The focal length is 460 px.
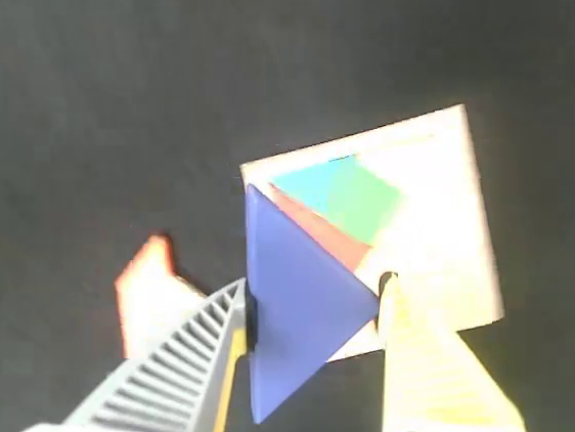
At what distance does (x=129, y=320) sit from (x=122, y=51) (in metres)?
0.148

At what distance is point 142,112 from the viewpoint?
0.252 m

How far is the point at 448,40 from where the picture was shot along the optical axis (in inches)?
9.69

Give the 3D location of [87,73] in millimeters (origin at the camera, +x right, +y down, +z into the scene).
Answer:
(-107, -76, 251)

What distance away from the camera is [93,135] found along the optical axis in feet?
0.834

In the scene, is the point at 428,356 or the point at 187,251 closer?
the point at 428,356

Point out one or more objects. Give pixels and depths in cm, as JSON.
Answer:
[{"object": "dark blue triangle", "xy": [296, 309], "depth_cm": 13.0}, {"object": "tray", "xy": [459, 217], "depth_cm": 25.5}]

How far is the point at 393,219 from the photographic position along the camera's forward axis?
256mm

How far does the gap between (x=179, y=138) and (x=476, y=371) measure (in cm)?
20.1

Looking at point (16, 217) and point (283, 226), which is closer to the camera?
point (283, 226)

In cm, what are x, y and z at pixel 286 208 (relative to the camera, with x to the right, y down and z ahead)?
(0.0, -0.4, 25.6)

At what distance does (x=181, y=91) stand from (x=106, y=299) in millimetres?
123

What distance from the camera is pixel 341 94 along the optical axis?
0.821ft

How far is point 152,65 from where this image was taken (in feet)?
0.820

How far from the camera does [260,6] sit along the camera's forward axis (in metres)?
0.246

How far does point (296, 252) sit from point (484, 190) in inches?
6.62

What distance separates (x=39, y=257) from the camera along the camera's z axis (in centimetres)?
26.1

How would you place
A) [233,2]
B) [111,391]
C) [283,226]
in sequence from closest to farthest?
[111,391]
[283,226]
[233,2]
